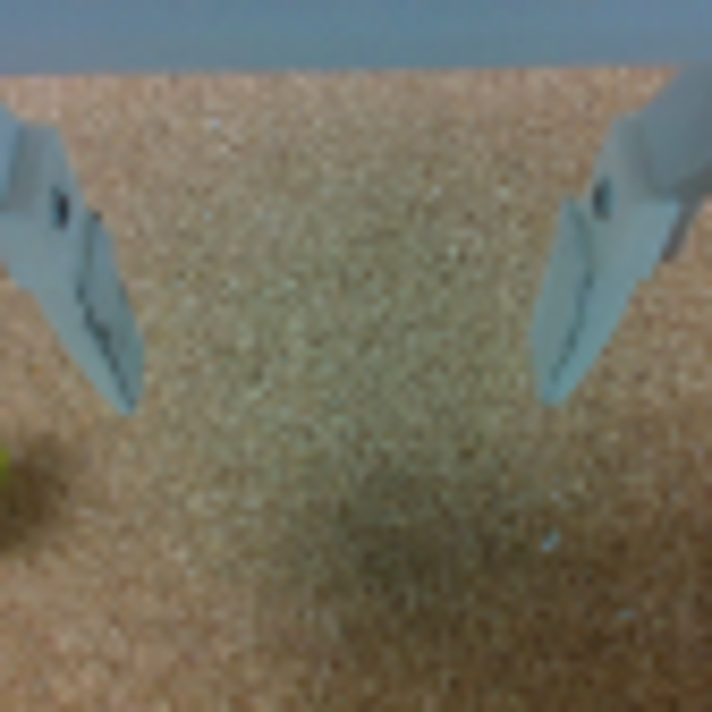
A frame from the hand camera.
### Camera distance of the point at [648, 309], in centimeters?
I'd estimate 29.5 centimeters.

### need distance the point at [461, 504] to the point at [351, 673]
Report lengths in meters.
It comes to 0.057 meters.

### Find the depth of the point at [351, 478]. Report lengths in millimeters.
About 264 millimeters from the camera.

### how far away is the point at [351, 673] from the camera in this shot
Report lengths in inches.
Its depth is about 9.1 inches.

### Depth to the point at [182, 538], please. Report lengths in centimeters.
Estimated at 25.6 centimeters.

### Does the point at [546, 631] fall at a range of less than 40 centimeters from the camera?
yes

